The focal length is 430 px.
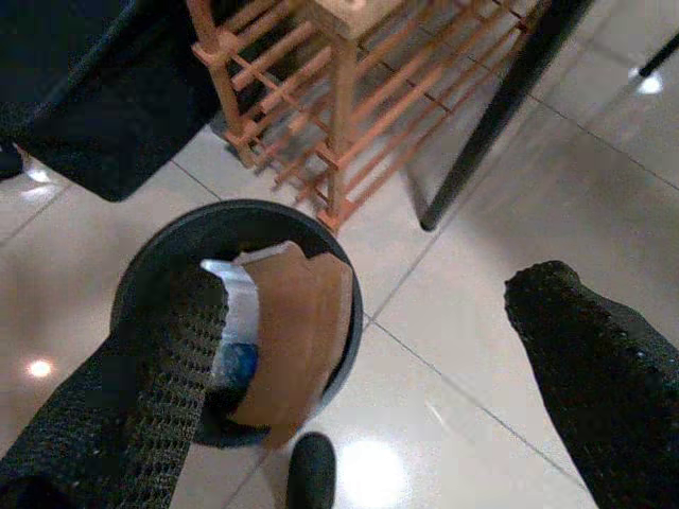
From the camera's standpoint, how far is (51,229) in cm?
67.1

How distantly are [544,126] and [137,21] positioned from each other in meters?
0.65

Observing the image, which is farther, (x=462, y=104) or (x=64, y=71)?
(x=462, y=104)

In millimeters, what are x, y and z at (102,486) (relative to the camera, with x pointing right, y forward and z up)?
(-31, 55, -31)

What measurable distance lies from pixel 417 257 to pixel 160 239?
39.0cm

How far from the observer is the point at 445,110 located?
74.5 centimetres

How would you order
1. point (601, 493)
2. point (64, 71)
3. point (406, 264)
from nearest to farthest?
point (601, 493) → point (64, 71) → point (406, 264)

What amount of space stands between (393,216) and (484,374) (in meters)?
0.28

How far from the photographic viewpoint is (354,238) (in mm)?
686

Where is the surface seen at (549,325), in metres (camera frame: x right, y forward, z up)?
(0.041, 0.085, -0.015)

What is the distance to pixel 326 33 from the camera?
31.5 centimetres

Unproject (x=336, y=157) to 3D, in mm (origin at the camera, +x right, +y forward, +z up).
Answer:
(-5, 466, 98)

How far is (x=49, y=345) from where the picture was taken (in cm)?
61.7

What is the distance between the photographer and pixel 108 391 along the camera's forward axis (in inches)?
2.42

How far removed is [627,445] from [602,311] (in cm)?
2.1

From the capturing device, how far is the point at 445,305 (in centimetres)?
66.1

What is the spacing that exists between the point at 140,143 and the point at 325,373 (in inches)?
19.16

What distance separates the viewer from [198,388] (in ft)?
0.28

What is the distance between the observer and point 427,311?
65.5 centimetres

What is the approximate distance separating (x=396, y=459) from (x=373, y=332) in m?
0.18

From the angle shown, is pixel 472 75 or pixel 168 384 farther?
pixel 472 75

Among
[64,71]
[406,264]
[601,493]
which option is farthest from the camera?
[406,264]
